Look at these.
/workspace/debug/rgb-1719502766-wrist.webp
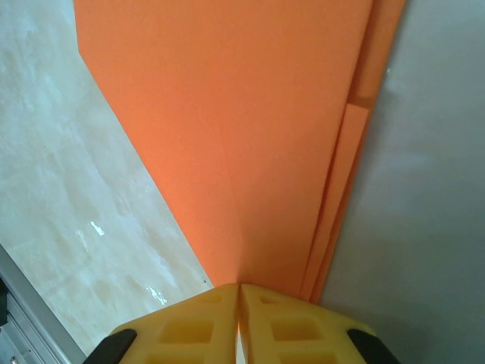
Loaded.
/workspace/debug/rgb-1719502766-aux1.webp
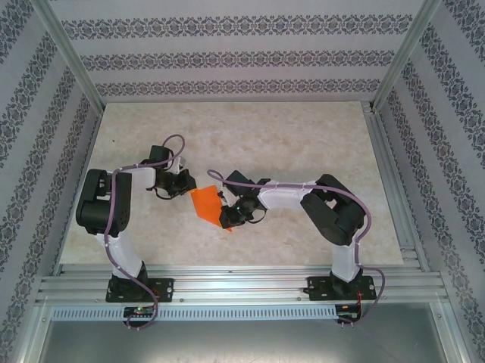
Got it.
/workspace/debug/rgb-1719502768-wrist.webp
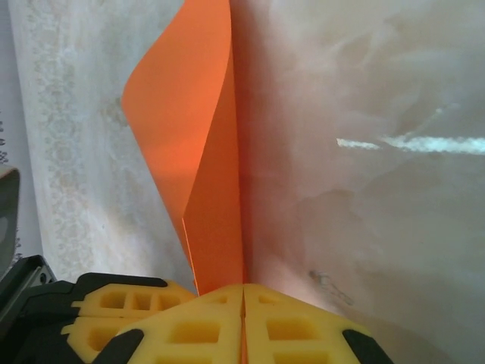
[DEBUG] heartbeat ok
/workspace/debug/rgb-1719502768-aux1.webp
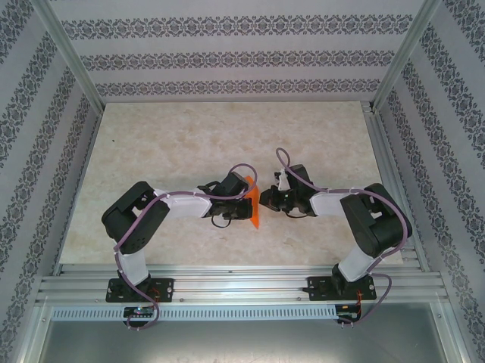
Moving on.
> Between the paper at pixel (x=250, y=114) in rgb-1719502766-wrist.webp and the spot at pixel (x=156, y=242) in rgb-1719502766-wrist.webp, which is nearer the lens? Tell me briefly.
The paper at pixel (x=250, y=114) in rgb-1719502766-wrist.webp is in front.
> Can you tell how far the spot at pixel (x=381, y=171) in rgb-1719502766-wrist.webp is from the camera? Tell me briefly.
About 6.1 cm from the camera.
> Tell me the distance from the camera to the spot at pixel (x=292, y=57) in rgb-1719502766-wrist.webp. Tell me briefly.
Estimated at 6.1 cm.
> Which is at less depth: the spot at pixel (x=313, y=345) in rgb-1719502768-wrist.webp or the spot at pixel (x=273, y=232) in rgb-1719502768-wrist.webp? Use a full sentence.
The closer one is the spot at pixel (x=313, y=345) in rgb-1719502768-wrist.webp.
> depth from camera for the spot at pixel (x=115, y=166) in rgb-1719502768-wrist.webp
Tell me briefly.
It's about 21.8 cm away.
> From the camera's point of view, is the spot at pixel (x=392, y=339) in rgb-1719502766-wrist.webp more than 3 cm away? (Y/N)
Y
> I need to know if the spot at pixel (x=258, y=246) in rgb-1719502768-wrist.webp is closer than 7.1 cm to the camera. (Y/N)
N
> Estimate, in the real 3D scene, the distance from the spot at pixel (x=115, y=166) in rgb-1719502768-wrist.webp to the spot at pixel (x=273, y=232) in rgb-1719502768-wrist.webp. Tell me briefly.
About 15.7 cm.
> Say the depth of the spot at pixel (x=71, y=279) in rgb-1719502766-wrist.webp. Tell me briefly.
It's roughly 15.6 cm from the lens.
